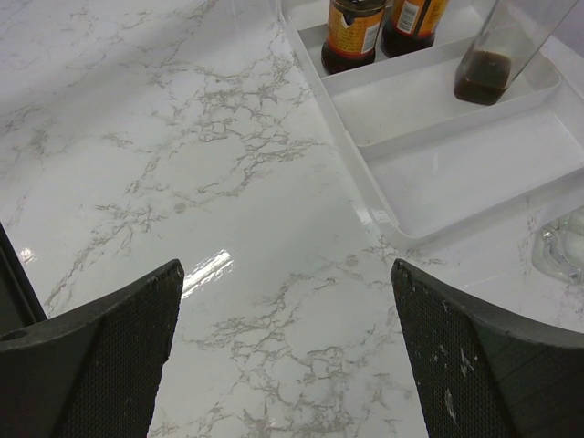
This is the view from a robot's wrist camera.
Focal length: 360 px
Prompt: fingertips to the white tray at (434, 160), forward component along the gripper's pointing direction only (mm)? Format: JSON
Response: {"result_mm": 234}

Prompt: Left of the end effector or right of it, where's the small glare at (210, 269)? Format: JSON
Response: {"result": "left"}

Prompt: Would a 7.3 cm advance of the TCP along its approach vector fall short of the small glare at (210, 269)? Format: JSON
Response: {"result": true}

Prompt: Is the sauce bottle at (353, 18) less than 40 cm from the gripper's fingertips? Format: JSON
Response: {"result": true}

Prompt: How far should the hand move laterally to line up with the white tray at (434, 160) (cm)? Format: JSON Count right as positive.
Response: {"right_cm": 16.9}

